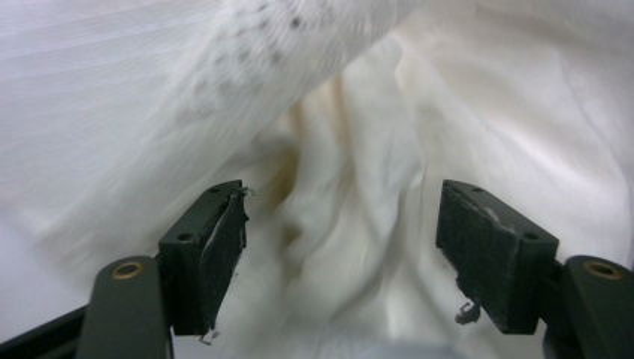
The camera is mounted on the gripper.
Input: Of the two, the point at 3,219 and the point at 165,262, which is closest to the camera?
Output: point at 165,262
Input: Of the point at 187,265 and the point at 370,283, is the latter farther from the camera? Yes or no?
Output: Yes.
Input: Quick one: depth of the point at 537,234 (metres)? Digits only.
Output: 0.070
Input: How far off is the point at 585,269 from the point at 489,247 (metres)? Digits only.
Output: 0.019
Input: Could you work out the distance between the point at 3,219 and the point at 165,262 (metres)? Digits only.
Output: 0.185
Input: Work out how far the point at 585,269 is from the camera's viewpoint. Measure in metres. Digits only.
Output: 0.062
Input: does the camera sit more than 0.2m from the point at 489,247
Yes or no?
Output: No.
